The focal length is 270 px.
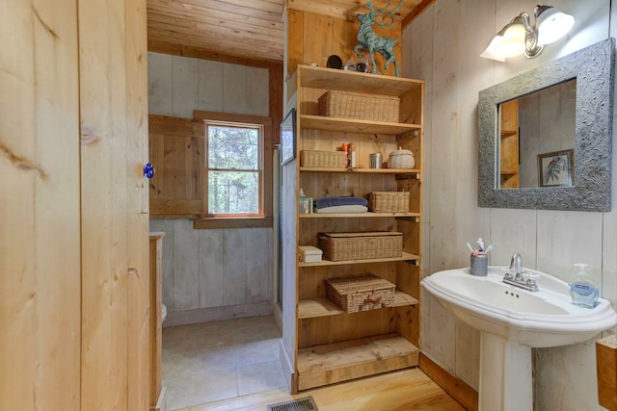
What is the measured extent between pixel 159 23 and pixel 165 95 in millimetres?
607

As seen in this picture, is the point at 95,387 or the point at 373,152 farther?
the point at 373,152

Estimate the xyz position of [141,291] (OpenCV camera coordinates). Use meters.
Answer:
(-0.57, 0.29, 0.92)

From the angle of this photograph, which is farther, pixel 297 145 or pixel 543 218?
pixel 297 145

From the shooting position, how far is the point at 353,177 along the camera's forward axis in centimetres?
217

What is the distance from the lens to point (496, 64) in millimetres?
1530

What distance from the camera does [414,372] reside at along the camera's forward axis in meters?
2.00

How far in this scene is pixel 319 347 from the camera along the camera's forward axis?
2072 millimetres

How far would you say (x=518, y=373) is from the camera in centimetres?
113

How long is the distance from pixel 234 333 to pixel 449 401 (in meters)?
1.81

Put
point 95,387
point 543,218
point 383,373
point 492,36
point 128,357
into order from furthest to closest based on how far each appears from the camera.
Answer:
point 383,373 → point 492,36 → point 543,218 → point 128,357 → point 95,387

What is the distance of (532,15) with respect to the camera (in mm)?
1324

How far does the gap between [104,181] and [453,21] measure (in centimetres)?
217

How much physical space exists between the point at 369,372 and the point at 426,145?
5.58 ft

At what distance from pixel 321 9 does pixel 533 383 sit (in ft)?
8.68

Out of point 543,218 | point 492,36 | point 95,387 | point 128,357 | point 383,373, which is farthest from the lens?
point 383,373

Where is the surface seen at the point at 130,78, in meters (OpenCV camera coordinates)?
(-0.53, -0.38, 0.80)

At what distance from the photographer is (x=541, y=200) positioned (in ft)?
4.21

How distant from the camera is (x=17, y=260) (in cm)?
39

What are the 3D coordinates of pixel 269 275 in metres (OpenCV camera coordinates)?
(-0.43, 0.78, 2.99)

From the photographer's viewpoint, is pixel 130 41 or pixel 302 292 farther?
pixel 302 292

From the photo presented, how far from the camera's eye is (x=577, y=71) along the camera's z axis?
44.9 inches

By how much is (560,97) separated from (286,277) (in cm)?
184
